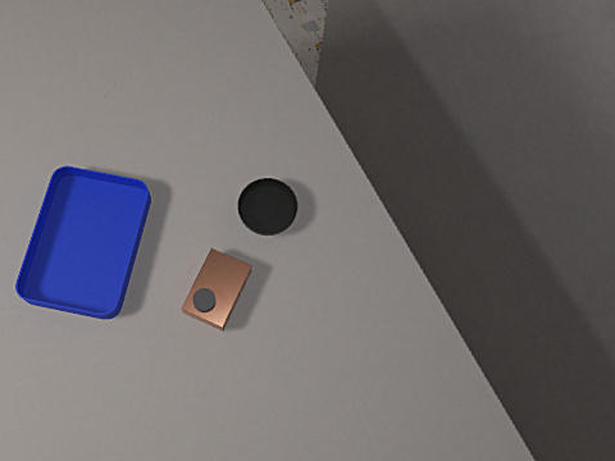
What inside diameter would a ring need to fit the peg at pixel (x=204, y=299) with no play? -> 3 cm
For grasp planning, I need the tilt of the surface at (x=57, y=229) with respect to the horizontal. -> 0 deg
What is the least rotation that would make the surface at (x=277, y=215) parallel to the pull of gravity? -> 90 deg
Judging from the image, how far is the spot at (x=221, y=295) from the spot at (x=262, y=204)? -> 14 cm
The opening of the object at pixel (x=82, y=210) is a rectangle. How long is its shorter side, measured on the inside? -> 13 cm
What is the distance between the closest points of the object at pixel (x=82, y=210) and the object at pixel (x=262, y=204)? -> 12 cm
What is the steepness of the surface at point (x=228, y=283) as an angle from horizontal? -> 0 deg
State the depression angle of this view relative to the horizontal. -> 70 deg
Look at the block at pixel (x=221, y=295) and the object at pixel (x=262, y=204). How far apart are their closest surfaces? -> 4 cm
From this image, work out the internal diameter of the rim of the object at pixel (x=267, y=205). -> 8 cm
